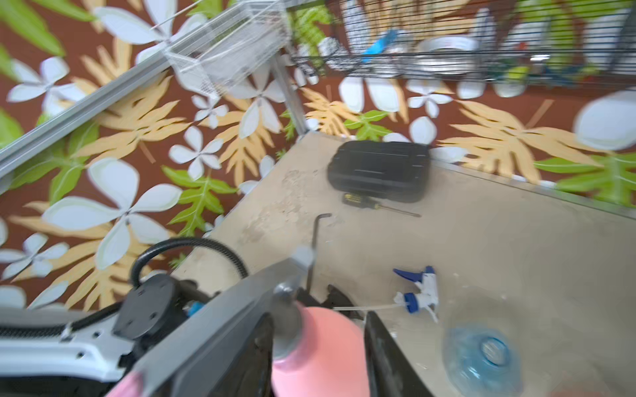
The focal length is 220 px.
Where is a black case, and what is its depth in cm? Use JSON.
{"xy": [383, 170], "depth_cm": 53.5}
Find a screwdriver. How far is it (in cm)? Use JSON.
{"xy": [354, 200], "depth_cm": 57.0}
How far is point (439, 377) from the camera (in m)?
0.343
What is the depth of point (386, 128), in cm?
65.4
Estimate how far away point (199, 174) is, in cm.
69.0
